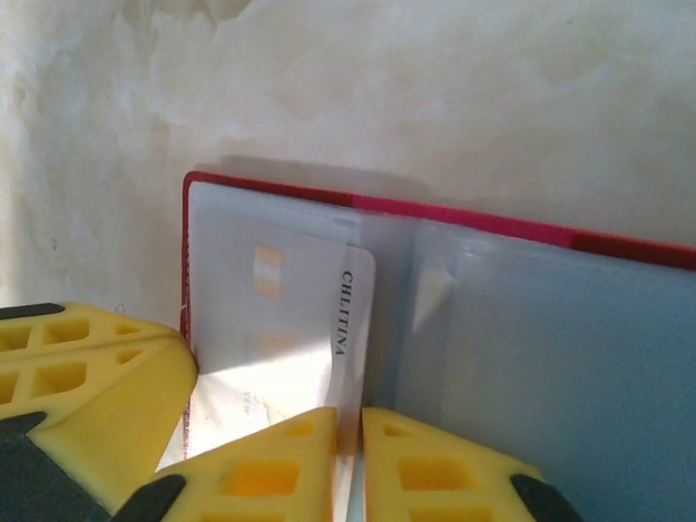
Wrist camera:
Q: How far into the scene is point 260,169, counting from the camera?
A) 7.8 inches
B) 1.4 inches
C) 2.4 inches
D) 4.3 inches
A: D
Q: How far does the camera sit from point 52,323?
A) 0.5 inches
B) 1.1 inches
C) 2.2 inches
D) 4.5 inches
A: D
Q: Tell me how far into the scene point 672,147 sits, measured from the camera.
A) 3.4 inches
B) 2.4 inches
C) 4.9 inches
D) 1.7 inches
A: B
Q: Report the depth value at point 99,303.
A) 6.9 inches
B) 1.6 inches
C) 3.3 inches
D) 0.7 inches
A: A
